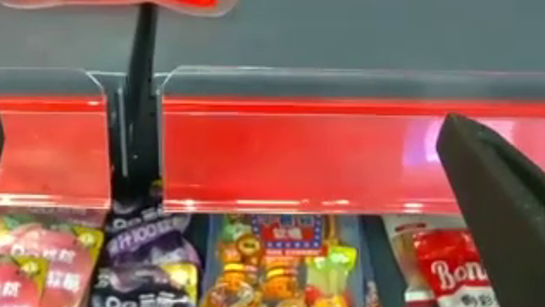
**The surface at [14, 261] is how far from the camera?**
532 millimeters, roughly.

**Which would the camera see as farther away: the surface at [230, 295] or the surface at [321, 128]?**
the surface at [230, 295]

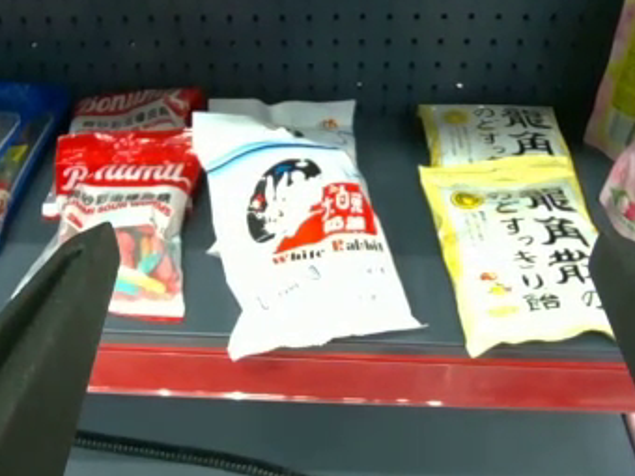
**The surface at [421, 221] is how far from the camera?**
512 millimeters, roughly.

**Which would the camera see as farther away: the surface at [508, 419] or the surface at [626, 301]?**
the surface at [508, 419]

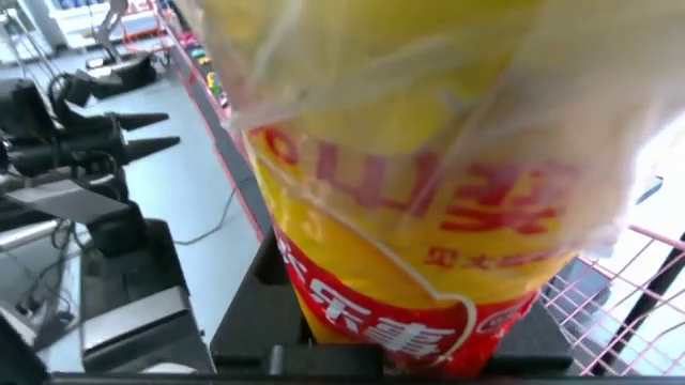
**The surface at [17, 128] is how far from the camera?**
456 millimeters, roughly.

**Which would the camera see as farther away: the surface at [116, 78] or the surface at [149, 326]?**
the surface at [116, 78]

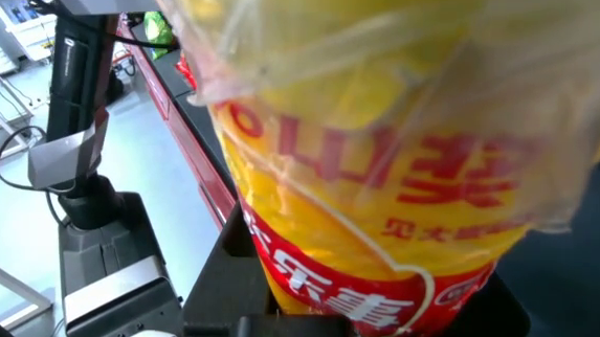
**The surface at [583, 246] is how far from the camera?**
262 millimeters, roughly.

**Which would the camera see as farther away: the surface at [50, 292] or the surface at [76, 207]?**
the surface at [50, 292]

